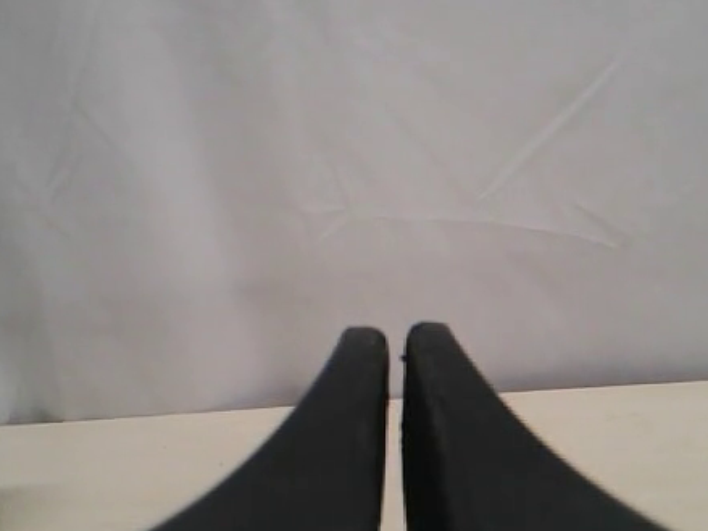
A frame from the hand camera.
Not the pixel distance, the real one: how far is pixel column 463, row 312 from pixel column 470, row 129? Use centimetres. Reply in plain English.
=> Pixel column 463, row 312 and pixel column 470, row 129 sit about 17.6 centimetres from each other.
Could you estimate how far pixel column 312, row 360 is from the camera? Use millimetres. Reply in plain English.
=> Pixel column 312, row 360 has a depth from the camera of 802 millimetres.
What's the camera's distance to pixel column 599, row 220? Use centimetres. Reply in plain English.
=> The distance from the camera to pixel column 599, row 220 is 73.2 centimetres.
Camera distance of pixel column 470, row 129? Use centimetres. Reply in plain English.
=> The camera sees pixel column 470, row 129 at a depth of 72.4 centimetres.
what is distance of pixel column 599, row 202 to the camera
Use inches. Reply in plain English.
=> The z-distance from the camera to pixel column 599, row 202 is 28.7 inches.
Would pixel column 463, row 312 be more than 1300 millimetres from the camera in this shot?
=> no
